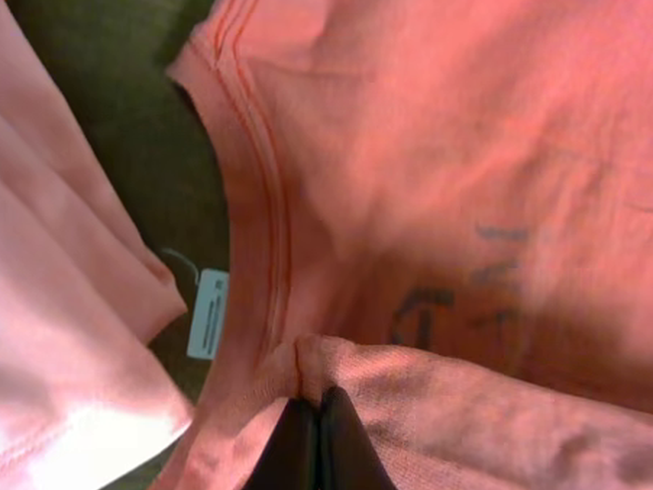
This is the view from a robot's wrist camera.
Measured from the camera, the closer of the spot at x=129, y=377 and the spot at x=316, y=68 is the spot at x=129, y=377.
The spot at x=536, y=6 and the spot at x=200, y=29 differ in depth, and the closer of them is the spot at x=200, y=29.
Seen from the camera, the collar at pixel x=246, y=202 lies at a depth of 17.5 cm.
The spot at x=272, y=74 is farther from the camera than the spot at x=125, y=266 by 3.9 cm.
From the viewpoint of this photo, the spot at x=620, y=348 is 21.0 cm away.
The estimated distance from the spot at x=536, y=6 to the collar at pixel x=246, y=202 is 14.9 cm.
